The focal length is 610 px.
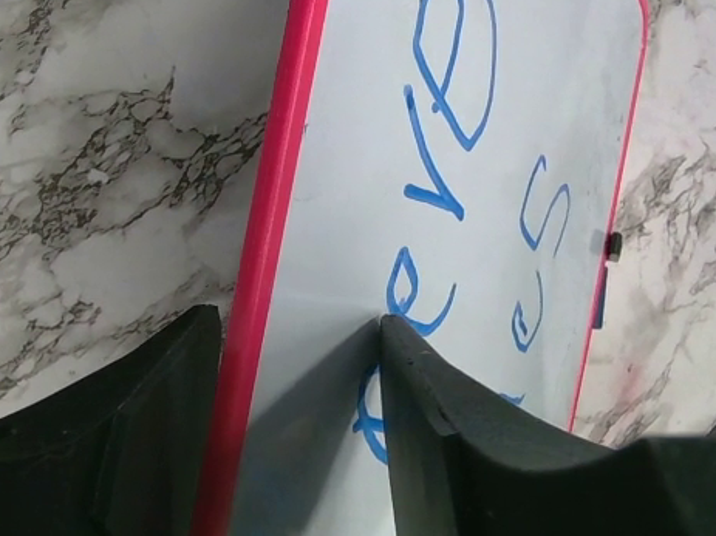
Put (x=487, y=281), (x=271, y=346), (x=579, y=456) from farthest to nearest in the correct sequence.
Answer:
(x=487, y=281) > (x=271, y=346) > (x=579, y=456)

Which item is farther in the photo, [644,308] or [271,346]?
[644,308]

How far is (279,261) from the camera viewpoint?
0.112m

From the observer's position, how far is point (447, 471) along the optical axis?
0.225ft

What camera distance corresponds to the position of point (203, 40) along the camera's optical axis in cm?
26.5

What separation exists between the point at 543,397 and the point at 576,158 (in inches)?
4.29

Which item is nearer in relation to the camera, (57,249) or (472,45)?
(472,45)

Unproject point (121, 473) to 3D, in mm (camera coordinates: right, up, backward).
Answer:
(-32, -28, -79)

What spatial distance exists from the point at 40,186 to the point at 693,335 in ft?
1.492

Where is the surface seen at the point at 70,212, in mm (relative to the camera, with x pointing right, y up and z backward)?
(-120, 23, -245)

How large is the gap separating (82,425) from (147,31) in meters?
0.222

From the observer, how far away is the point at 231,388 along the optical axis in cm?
10.7

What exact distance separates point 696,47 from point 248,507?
463 millimetres

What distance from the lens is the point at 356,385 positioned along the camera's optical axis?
0.142 m

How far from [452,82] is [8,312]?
0.642 ft

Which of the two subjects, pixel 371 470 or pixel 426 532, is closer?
pixel 426 532

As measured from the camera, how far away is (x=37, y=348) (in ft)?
0.801

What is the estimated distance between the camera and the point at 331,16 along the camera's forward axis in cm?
11.5

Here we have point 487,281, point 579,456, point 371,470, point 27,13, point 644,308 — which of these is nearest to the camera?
point 579,456

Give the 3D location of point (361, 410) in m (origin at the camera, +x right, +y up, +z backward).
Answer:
(0.001, -0.034, -0.145)

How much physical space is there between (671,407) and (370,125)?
1.404ft

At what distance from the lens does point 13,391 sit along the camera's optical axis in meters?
0.241

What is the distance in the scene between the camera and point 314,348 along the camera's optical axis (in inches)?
4.95
